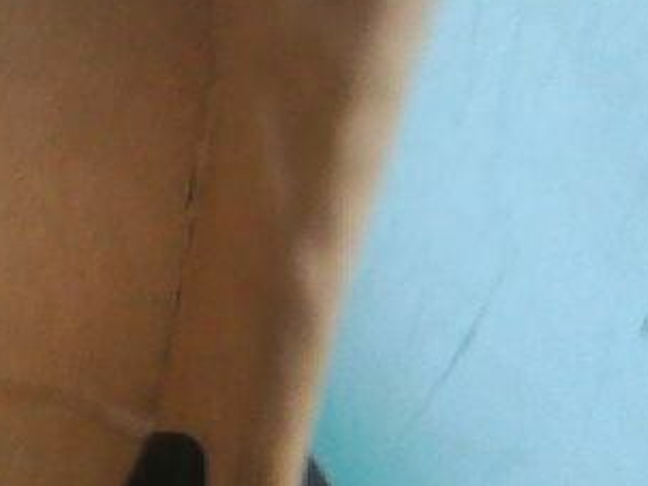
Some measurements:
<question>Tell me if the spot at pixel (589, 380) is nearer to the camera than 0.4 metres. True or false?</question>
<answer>True.</answer>
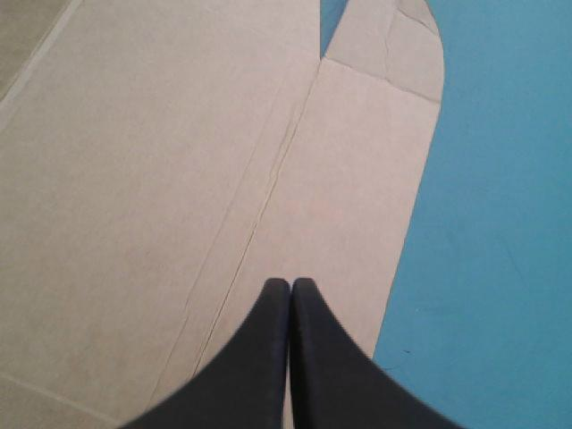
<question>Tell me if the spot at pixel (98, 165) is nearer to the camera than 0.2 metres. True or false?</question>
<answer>False.</answer>
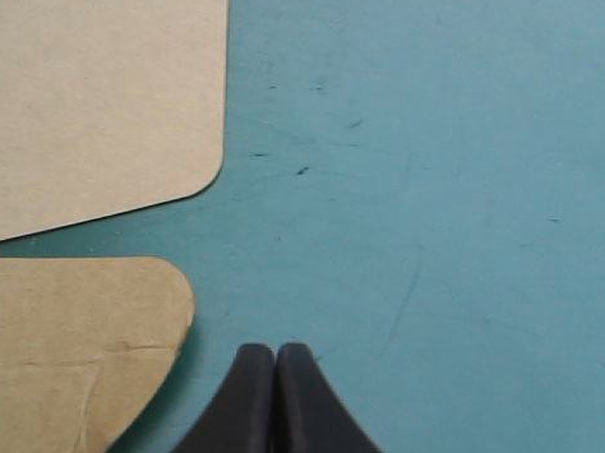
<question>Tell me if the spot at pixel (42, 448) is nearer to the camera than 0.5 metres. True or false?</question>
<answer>True.</answer>
